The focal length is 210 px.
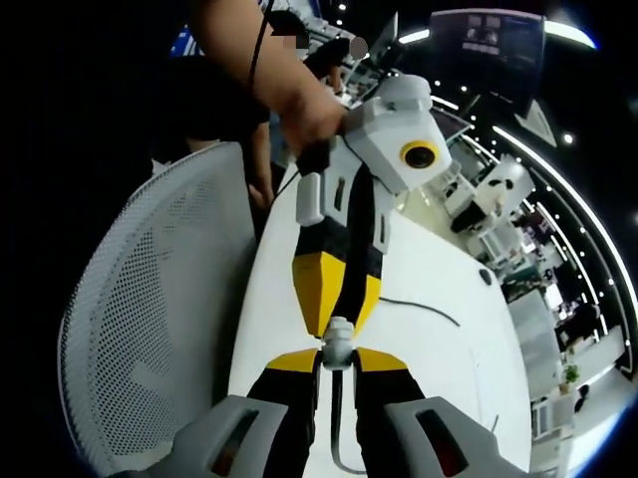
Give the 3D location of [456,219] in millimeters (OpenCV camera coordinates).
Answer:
(2235, -498, 3206)

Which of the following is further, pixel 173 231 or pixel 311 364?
pixel 173 231

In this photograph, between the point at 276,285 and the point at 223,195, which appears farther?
the point at 276,285

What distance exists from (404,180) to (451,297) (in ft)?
1.729

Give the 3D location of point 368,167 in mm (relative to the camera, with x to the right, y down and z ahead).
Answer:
(31, -63, 157)

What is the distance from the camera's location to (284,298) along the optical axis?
308mm

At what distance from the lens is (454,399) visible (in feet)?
1.025

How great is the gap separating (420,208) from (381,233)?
321.8 cm

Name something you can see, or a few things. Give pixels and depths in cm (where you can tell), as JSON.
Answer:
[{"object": "gland", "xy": [339, 341], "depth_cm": 11.3}, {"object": "white mesh chair", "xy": [150, 329]}]

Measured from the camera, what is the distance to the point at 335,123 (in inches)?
5.90

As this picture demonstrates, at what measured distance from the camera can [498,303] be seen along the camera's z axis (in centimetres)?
74.7

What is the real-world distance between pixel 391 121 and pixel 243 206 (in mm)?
265

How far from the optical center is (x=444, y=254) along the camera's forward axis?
684mm

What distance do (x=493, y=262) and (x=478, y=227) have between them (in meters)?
0.937

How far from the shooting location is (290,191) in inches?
18.68

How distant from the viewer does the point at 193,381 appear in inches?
6.83

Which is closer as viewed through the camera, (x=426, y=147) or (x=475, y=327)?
(x=426, y=147)

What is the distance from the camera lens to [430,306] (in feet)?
1.524
